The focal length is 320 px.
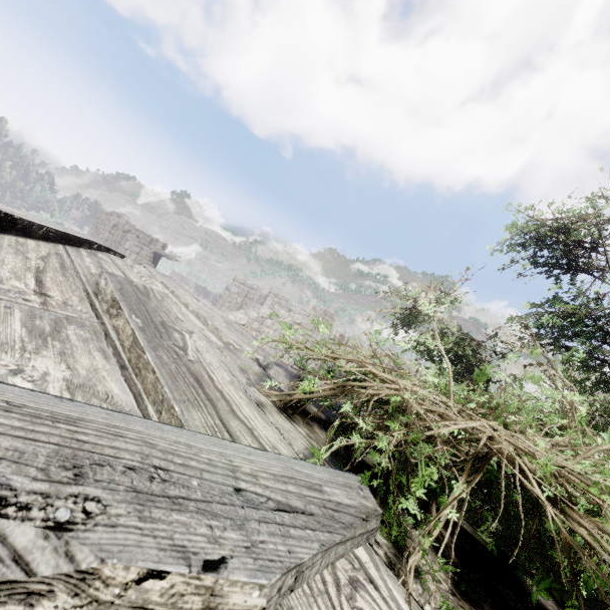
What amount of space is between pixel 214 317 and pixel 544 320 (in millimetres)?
4646

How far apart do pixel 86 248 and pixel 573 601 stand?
510 cm

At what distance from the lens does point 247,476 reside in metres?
1.08

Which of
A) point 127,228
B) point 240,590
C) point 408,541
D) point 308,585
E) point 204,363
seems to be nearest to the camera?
point 240,590

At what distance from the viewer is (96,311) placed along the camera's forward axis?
7.29 ft

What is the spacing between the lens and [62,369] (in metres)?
1.37

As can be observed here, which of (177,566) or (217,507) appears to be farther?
(217,507)

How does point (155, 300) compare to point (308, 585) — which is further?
point (155, 300)

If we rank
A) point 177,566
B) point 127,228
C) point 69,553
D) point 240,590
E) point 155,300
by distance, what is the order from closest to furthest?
point 69,553 < point 177,566 < point 240,590 < point 155,300 < point 127,228

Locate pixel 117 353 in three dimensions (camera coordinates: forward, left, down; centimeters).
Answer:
(178, 105, 28)

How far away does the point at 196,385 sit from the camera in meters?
1.58

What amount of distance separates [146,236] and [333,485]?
3334cm

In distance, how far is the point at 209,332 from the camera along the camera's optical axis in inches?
126

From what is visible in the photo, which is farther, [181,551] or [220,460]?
[220,460]

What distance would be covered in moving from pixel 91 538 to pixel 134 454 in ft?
0.97

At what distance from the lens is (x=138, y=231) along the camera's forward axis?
29.6 meters

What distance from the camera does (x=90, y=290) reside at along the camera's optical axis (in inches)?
102

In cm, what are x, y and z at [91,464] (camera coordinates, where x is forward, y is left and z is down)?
(80, 54, 40)

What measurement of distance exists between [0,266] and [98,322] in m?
0.80

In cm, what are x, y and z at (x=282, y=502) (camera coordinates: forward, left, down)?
(104, 8, 65)

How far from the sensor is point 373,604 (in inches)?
36.8

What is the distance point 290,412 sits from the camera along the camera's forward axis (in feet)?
6.77

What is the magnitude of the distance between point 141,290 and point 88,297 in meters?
0.37
